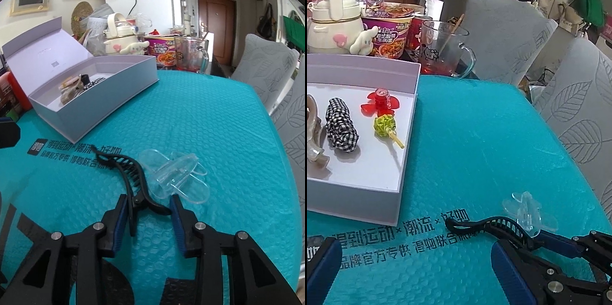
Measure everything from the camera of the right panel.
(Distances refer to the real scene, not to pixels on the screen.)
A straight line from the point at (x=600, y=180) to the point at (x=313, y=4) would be 61.0 cm long.
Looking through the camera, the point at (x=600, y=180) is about 41.1 cm away.
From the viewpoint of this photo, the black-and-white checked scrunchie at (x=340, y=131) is 21.4 cm away.
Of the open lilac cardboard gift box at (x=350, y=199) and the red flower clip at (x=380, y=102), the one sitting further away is the red flower clip.
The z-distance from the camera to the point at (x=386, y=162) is 23.8 cm.
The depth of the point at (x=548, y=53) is 181.2 cm.
